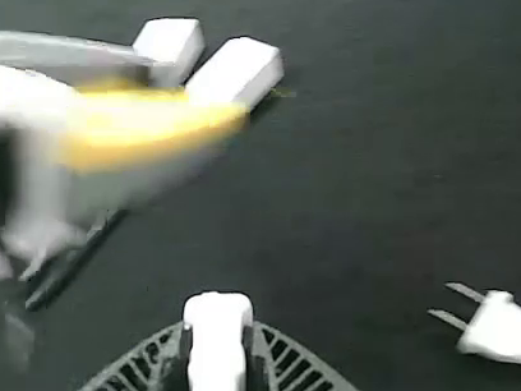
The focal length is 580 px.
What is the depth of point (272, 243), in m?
0.25
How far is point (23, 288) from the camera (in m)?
0.27
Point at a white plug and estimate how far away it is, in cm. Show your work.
Position in the image: (218, 358)
Endpoints: (187, 376), (245, 376)
Span in pixels = 245 − 187 = 58 px
Physical span ≈ 1.2 cm
Distance from the camera = focal length × physical span / span in pixels = 580 × 1.2 / 58 = 12.0 cm
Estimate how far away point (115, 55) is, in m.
0.19
